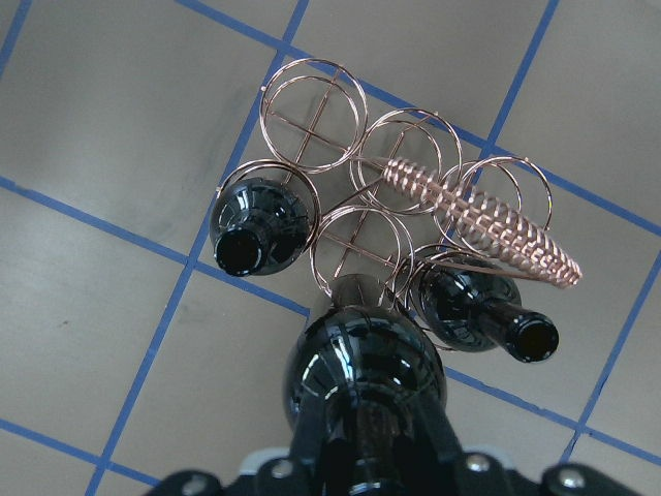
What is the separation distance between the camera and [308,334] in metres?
0.204

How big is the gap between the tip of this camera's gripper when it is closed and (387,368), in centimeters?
2.1

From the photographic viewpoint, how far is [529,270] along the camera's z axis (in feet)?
0.642

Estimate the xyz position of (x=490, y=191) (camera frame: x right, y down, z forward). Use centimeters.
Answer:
(16.5, -5.7, 51.3)

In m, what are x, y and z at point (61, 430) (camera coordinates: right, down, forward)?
(-0.296, 0.199, 0.510)

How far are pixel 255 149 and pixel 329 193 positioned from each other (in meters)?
0.089

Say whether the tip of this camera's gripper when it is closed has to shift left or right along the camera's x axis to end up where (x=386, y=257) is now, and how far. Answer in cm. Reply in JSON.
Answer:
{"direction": "right", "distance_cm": 4.3}

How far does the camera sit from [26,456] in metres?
0.511

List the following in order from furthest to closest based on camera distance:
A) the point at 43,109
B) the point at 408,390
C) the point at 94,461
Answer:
the point at 94,461
the point at 43,109
the point at 408,390

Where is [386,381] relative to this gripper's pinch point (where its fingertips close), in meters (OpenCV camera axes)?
(0.006, -0.014, 0.002)

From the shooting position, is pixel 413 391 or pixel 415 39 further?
pixel 415 39

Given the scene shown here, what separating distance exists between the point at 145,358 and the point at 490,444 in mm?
396

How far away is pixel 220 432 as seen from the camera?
0.522 metres

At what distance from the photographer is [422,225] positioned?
51.1cm

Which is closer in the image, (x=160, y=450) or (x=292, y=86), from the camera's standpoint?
(x=292, y=86)

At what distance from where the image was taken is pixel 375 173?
1.651 feet

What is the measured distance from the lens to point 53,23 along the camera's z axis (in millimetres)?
466

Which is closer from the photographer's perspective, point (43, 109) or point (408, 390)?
point (408, 390)

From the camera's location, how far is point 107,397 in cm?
51.0

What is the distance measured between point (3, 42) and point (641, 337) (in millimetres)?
745

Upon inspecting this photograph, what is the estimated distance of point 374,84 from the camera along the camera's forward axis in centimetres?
49.3

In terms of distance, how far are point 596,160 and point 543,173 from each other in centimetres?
6.0

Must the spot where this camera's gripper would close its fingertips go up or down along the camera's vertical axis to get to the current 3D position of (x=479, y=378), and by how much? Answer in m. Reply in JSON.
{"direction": "down", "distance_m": 0.090}

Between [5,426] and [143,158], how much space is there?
1.060 feet

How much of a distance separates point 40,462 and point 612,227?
0.675 metres

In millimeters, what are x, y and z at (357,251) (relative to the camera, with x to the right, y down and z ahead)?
(23, 7, 508)

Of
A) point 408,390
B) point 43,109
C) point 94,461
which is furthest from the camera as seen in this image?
point 94,461
